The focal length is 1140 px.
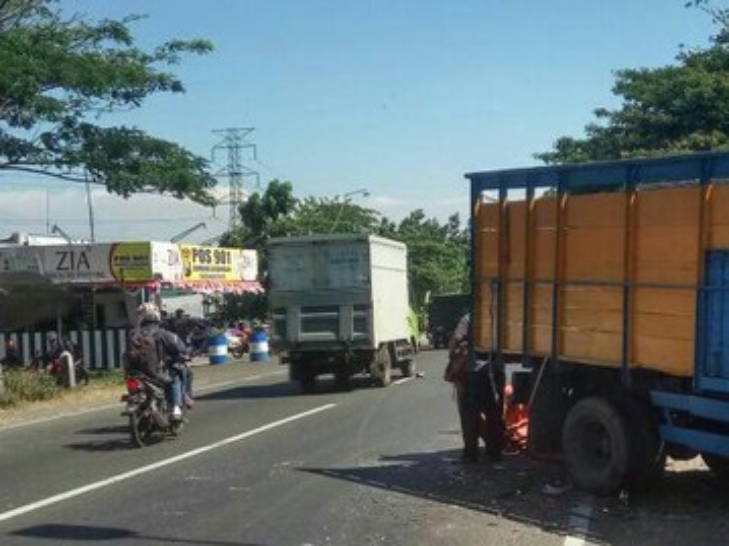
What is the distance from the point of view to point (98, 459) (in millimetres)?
13156

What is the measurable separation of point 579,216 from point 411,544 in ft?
11.6

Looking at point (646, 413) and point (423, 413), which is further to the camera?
point (423, 413)

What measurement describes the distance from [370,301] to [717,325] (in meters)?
14.6

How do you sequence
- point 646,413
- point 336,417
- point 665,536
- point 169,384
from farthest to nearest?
point 336,417 → point 169,384 → point 646,413 → point 665,536

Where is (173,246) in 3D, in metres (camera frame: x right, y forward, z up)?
(-5.70, 34.46, 0.80)

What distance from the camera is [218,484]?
35.7 feet

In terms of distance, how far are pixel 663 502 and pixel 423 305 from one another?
50.1 meters

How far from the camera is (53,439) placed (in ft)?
52.2

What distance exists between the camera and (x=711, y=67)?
34582 mm

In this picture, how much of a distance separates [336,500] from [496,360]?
2412 mm

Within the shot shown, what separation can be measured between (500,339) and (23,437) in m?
8.30

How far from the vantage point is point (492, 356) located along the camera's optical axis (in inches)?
449

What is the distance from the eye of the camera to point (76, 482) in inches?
448

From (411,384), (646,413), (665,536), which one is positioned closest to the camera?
(665,536)

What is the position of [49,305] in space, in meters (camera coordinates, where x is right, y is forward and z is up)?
(-8.99, 33.17, -0.92)

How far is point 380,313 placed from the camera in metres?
23.9

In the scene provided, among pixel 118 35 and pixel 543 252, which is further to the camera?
pixel 118 35

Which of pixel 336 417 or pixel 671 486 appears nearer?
pixel 671 486

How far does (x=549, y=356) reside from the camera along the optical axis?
10515 mm

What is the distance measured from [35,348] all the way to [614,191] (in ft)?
84.2

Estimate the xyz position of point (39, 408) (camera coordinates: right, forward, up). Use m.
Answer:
(-6.05, 21.70, -2.53)

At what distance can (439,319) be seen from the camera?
41.2m
